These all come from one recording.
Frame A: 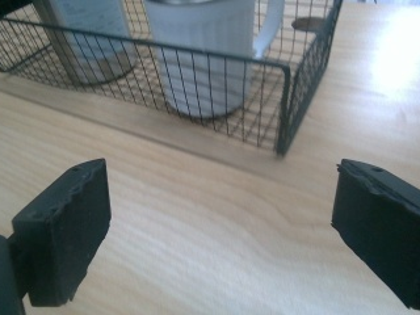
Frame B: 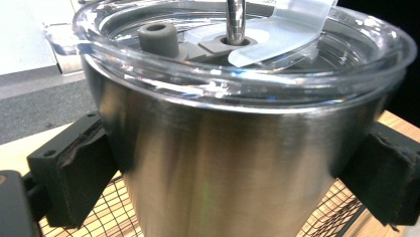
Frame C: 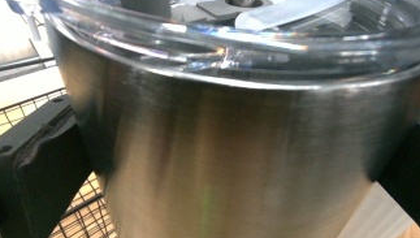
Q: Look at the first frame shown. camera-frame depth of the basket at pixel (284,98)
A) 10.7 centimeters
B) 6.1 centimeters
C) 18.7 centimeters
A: C
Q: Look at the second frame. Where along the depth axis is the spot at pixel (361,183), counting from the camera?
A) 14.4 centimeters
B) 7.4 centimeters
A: B
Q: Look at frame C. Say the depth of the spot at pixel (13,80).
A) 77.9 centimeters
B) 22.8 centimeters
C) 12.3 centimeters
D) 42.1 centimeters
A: D
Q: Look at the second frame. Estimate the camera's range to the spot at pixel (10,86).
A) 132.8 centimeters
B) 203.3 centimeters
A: A
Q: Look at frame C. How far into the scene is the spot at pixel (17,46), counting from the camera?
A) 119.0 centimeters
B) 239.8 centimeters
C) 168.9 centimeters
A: C
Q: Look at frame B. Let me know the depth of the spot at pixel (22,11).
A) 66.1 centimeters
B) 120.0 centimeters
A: B
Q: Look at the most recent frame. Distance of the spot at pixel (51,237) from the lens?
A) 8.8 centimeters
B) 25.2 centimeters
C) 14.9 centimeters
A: B
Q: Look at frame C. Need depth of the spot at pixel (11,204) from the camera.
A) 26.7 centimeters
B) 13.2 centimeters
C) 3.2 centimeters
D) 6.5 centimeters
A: D
